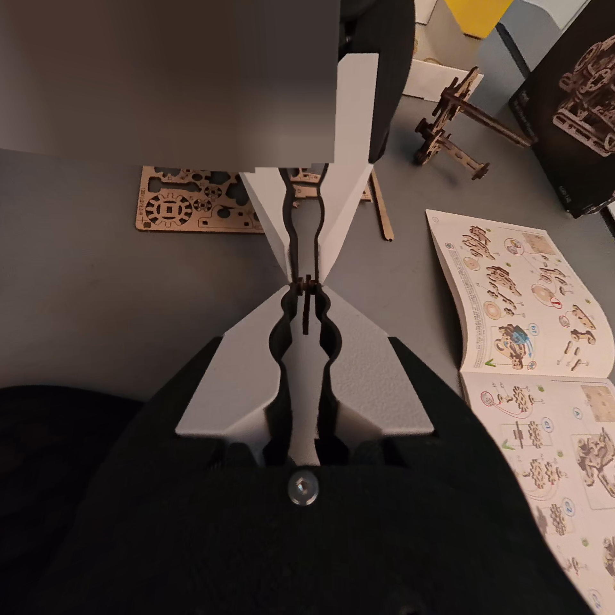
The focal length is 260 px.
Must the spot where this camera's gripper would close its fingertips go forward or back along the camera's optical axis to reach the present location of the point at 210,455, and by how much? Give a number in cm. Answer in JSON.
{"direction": "back", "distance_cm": 9.4}

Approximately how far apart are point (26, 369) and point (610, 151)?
49.7cm

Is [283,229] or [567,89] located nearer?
[283,229]

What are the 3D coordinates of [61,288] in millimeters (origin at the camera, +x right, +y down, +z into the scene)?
(-146, -12, 154)

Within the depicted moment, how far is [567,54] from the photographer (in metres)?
0.29

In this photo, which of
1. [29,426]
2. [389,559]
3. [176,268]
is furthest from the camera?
[176,268]

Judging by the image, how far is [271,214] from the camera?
0.427 feet

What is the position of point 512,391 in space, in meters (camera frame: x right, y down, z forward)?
(0.151, 0.062, 0.190)

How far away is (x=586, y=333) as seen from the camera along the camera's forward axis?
209 millimetres

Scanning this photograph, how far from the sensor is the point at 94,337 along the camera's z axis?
14.8cm

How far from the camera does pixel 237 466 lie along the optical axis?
5.6 centimetres

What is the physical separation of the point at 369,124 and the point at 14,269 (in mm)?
212

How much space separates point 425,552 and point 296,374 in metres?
0.12

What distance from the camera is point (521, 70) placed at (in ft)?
1.32

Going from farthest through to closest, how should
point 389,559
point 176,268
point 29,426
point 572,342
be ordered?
point 572,342 > point 176,268 > point 29,426 > point 389,559

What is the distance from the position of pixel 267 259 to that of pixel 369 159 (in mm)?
97

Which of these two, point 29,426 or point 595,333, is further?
point 595,333

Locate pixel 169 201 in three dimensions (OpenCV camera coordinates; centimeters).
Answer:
(-10.0, -7.7, 18.8)

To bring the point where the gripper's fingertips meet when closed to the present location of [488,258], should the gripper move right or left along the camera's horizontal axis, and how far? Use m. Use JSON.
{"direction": "right", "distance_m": 0.161}

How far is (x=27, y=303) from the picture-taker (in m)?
0.15

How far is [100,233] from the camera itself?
0.561 ft

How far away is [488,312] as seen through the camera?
19.5 cm

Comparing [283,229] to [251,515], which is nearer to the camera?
[251,515]

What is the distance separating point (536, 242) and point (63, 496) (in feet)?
1.27

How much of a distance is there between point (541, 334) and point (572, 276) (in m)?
0.09

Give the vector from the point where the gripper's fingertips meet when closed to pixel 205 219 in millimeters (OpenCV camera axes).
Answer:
(-73, -51, 35)

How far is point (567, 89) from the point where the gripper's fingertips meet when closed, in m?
0.39
